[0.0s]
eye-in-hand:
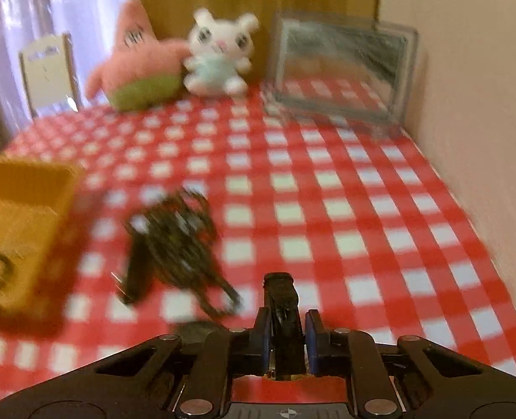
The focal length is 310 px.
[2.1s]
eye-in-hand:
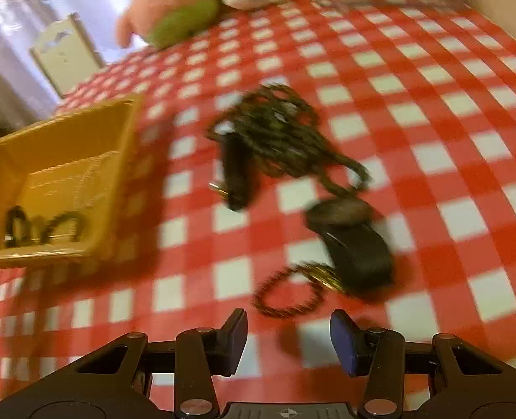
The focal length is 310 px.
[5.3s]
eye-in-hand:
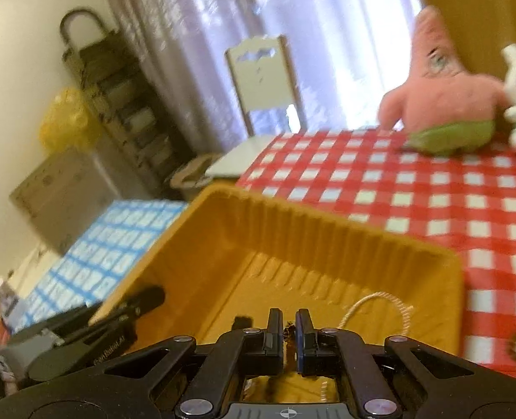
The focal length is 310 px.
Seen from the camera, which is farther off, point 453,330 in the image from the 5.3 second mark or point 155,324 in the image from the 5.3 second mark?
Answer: Point 155,324 in the image from the 5.3 second mark
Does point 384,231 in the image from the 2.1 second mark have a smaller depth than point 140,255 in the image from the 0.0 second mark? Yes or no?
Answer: Yes
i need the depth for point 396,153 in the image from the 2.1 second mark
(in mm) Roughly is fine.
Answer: 222 mm
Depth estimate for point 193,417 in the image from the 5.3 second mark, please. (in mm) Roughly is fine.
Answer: 51 mm
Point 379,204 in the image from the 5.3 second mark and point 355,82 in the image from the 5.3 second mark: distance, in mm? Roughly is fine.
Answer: 1151 mm
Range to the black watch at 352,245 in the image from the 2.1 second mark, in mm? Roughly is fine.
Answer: 168 mm
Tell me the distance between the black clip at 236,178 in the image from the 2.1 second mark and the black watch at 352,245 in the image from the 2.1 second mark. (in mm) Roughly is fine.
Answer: 115 mm
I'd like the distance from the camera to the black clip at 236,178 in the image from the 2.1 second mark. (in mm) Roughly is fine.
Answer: 248 mm
